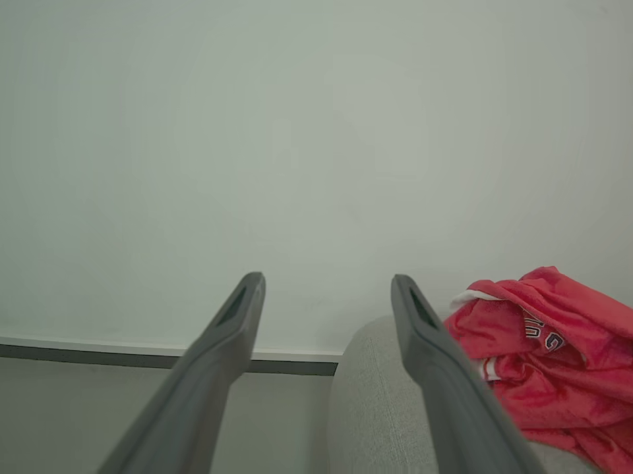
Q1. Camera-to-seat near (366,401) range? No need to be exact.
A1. I'd estimate 14 inches.

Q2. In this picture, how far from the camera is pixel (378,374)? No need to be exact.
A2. Roughly 14 inches.

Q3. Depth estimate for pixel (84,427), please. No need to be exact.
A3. Depth: 24 inches.

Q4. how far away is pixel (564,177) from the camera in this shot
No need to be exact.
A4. About 25 inches.

